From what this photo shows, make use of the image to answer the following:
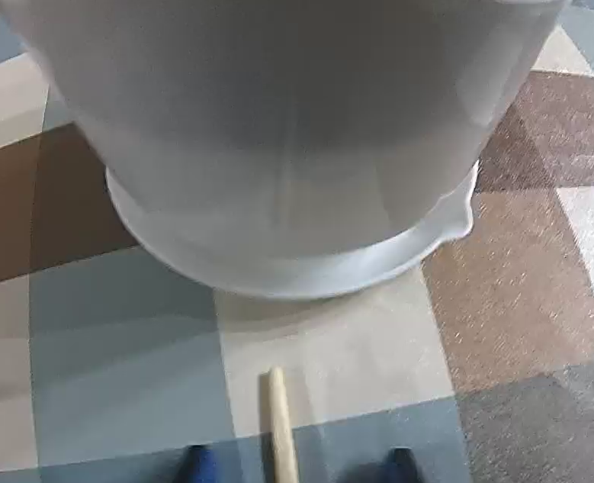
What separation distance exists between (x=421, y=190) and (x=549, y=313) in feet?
0.256

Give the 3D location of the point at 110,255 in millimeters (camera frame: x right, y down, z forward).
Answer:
(-59, 3, 142)

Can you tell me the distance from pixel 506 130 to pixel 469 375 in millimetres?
98

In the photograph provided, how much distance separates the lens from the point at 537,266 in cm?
14.2

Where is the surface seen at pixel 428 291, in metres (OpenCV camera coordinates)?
(0.039, 0.014, 0.137)

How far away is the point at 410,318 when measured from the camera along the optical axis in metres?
0.133

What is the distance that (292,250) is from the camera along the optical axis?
0.337 ft

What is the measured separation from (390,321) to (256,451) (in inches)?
2.08

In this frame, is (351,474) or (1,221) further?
(1,221)

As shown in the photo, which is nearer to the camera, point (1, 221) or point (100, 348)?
point (100, 348)

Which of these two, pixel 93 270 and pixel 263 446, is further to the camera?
pixel 93 270

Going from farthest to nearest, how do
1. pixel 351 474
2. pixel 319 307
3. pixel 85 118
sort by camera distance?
pixel 319 307, pixel 351 474, pixel 85 118

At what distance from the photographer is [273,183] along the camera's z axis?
7.7cm

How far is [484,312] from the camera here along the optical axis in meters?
0.135

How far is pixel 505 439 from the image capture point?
118 millimetres

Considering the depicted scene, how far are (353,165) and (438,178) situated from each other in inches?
0.98

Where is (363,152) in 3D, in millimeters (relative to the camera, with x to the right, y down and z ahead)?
(10, -14, 70)

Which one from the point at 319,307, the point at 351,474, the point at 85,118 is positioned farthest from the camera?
the point at 319,307

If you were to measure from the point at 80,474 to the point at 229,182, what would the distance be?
96mm

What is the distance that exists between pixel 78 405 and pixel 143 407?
0.021 meters

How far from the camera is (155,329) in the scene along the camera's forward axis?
13.1cm

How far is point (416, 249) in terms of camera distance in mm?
125

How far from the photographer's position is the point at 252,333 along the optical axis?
0.430ft
